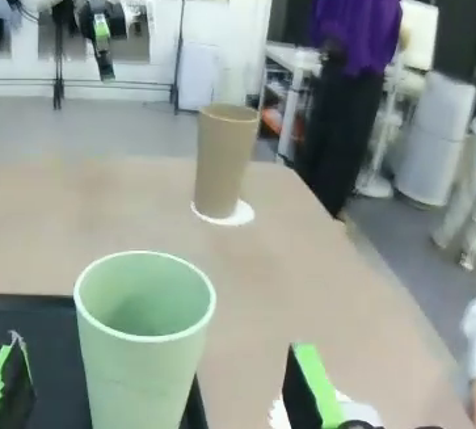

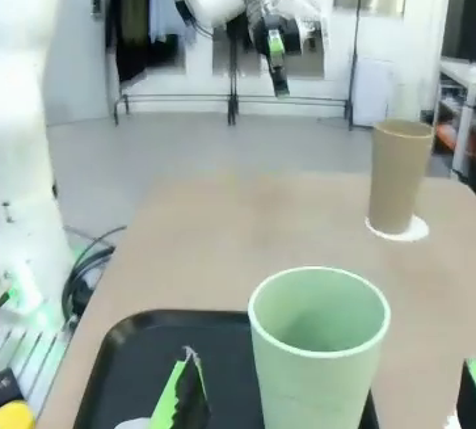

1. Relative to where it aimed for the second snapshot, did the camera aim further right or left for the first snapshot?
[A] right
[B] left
A
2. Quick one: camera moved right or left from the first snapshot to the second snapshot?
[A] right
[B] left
B
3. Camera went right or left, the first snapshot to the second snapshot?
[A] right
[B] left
B
